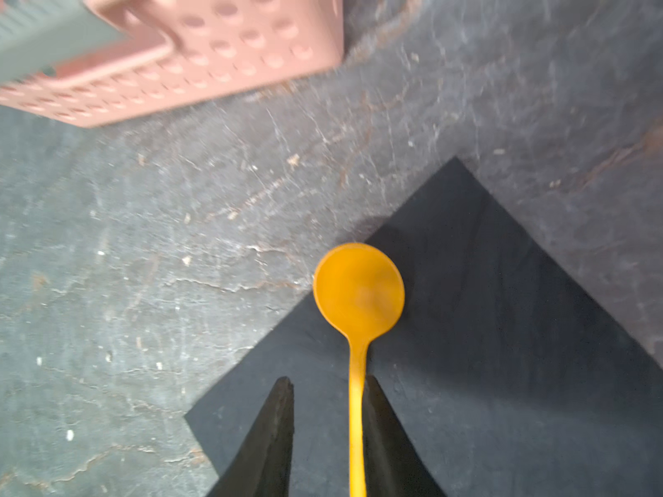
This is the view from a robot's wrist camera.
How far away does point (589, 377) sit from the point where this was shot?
About 0.112 m
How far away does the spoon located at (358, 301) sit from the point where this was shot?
About 0.129 m
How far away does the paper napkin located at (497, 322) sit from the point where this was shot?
About 0.120 m
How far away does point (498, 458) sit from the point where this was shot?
About 0.122 m
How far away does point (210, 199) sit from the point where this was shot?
About 0.165 m
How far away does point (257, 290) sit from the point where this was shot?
About 0.157 m
